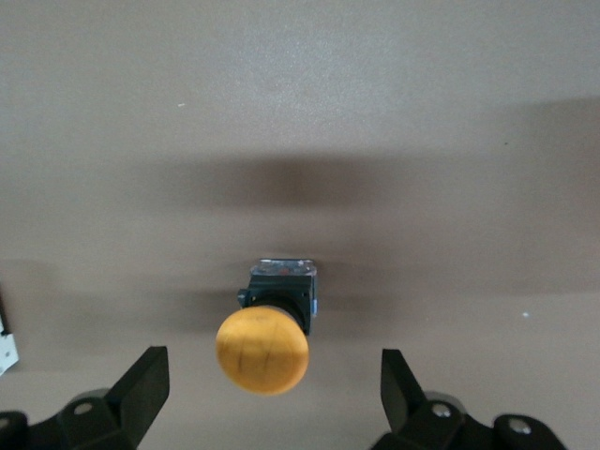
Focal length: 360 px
Input: Before approaching the yellow button at column 263, row 352, how far must I move horizontally and vertically to be lined up?
Output: left by 0.5cm, then up by 1.2cm
Input: Range to the yellow button at column 263, row 352?
Output: around 14.3cm
